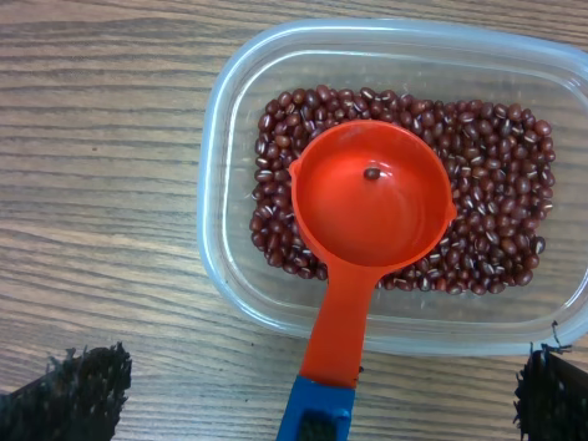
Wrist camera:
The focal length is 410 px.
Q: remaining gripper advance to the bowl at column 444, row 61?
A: 3.6in.
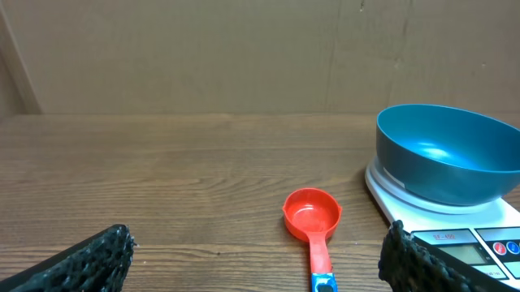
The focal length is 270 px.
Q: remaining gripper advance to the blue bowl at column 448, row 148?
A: 10.6in.
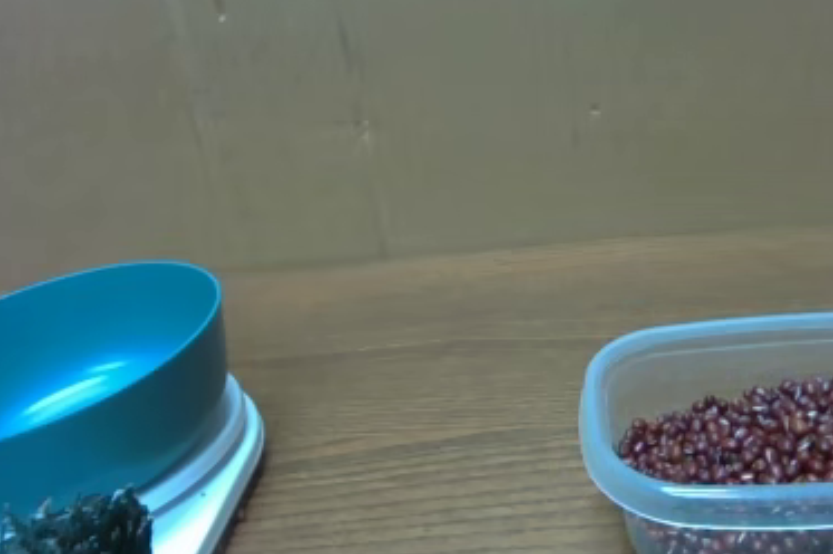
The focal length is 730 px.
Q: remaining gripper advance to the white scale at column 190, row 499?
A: 7.9in.
